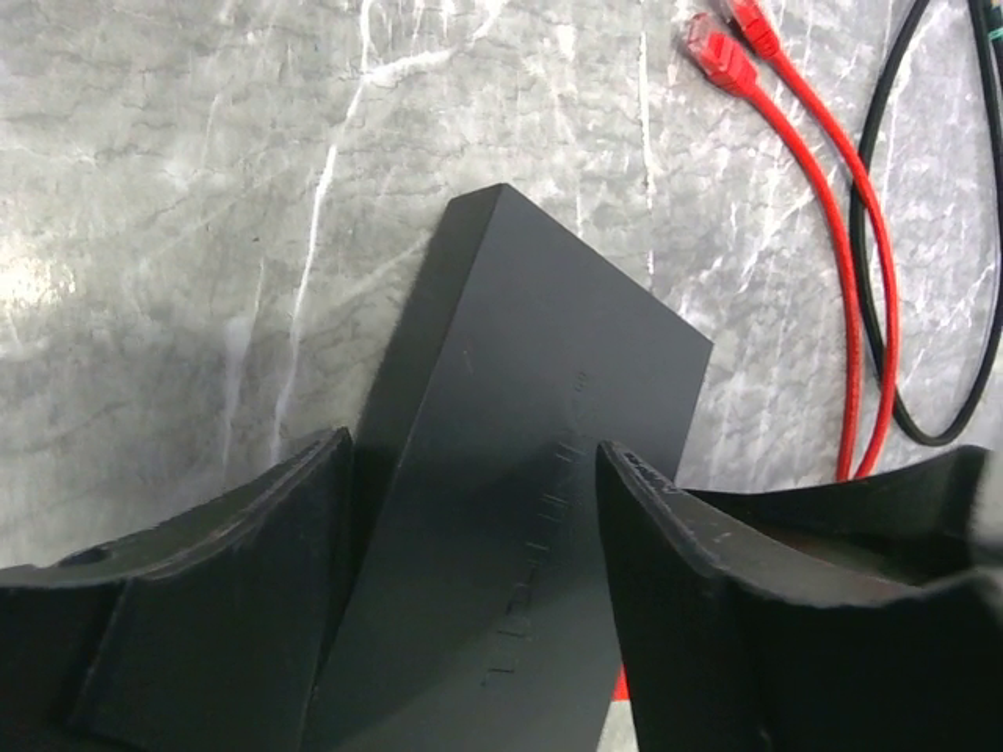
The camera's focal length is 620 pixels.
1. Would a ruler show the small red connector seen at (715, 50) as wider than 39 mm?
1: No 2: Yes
1
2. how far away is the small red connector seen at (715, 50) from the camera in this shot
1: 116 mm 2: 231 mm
2
